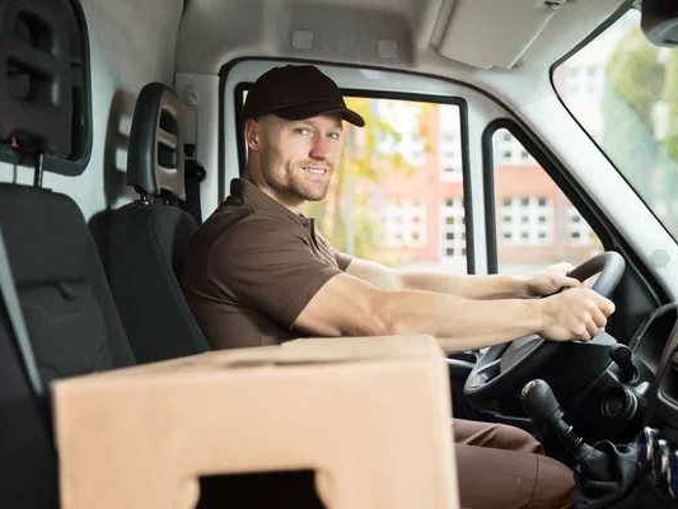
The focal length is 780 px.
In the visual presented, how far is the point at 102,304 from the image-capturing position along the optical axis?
1.40 metres

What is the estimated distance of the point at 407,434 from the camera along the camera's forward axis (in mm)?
662

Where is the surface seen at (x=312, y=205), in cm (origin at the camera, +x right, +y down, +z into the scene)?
(-8, -15, 240)

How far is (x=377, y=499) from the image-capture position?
66 cm

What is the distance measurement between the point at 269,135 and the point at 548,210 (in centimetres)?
146

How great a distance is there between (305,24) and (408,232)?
281 inches

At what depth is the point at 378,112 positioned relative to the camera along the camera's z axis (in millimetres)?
2884

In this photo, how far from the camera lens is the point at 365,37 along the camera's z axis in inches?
97.8

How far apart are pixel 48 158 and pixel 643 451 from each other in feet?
4.01

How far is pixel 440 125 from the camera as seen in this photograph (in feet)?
8.87

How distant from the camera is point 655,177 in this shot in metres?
2.04

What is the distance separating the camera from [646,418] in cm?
154

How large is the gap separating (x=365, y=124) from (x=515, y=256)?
78 cm

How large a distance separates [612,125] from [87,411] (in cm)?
191

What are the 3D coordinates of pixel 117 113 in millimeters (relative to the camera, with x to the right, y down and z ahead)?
(-544, -346, 1920)

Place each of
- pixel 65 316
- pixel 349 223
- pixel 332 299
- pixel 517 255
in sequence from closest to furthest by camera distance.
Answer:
pixel 65 316
pixel 332 299
pixel 517 255
pixel 349 223

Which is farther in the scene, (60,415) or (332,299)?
(332,299)

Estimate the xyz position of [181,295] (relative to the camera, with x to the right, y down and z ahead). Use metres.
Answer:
(-0.35, 0.09, 1.72)

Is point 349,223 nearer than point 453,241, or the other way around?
point 453,241

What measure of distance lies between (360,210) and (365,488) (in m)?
5.45

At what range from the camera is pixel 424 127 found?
395 cm

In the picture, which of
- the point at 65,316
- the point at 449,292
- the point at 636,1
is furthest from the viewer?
the point at 449,292
